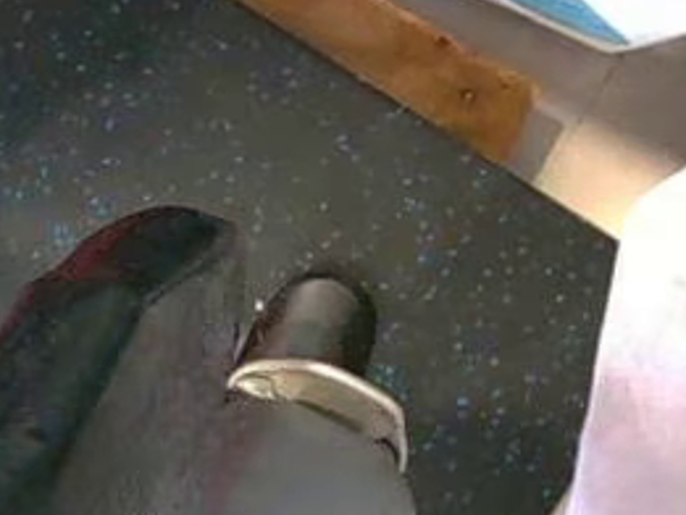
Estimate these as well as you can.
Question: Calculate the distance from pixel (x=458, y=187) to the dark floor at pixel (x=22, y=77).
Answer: around 27.8 cm

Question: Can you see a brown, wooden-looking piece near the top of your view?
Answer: Yes, near the top.

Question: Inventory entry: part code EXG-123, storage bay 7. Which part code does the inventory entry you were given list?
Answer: The part code listed is EXG-123.

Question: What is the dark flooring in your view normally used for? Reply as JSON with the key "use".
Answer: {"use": "walking and standing on"}

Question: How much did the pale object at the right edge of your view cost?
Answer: Can't tell from the photo.

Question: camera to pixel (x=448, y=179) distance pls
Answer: around 65.8 cm

